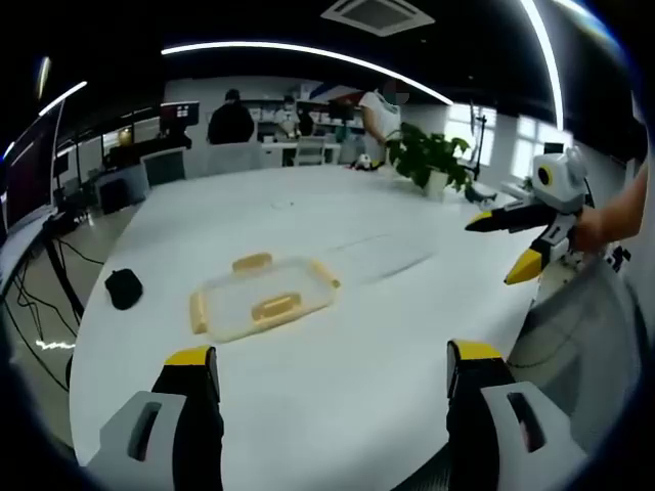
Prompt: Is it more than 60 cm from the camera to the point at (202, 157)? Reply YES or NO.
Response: YES

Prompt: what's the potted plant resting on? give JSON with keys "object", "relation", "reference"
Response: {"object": "potted plant", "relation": "on", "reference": "white table"}

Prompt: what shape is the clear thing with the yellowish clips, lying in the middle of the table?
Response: It's a flat rectangle with rounded corners.

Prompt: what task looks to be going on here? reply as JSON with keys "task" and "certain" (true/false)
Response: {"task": "handling a clear container or lid on a table with grippers", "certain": false}

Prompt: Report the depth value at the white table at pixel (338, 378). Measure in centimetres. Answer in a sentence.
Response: The camera sees the white table at pixel (338, 378) at a depth of 18.2 cm.

